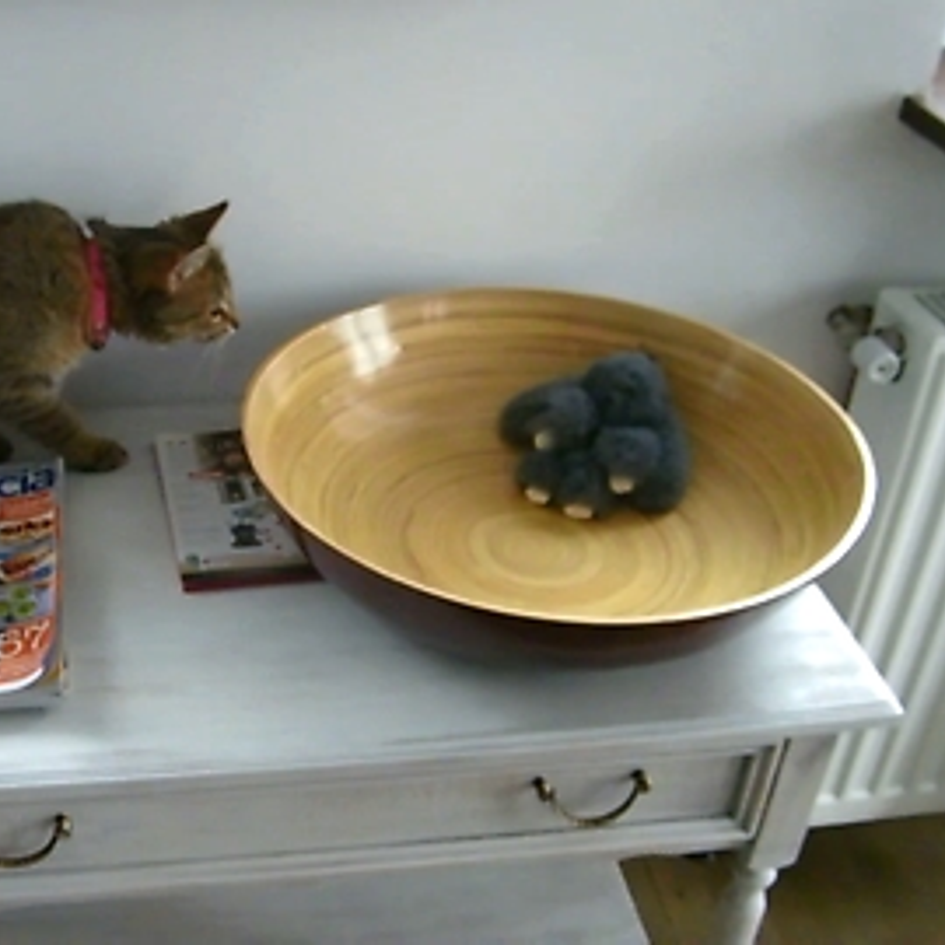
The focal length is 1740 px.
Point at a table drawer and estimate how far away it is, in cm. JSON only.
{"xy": [281, 824], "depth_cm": 129.4}
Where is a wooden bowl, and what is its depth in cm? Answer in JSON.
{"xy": [502, 551], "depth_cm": 135.1}
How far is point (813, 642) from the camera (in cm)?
131.0
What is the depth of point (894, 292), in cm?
157.1
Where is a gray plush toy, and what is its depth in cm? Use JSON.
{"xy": [600, 439], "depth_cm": 136.9}
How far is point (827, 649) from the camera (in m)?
1.304
